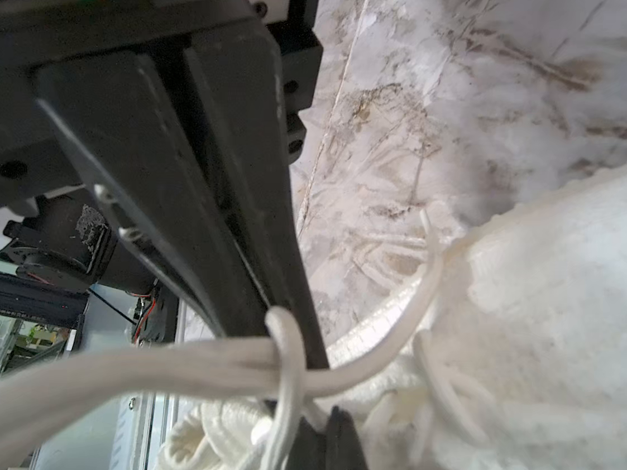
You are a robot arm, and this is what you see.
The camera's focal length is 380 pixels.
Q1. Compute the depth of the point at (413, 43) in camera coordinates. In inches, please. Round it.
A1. roughly 9 in

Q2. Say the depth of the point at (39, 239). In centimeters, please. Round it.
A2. roughly 34 cm

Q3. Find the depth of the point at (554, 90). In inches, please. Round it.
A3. roughly 6 in

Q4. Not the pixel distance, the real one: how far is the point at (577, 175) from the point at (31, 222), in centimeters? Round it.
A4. roughly 40 cm

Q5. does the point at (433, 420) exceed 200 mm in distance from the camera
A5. no

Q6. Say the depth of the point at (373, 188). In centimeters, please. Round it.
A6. roughly 21 cm

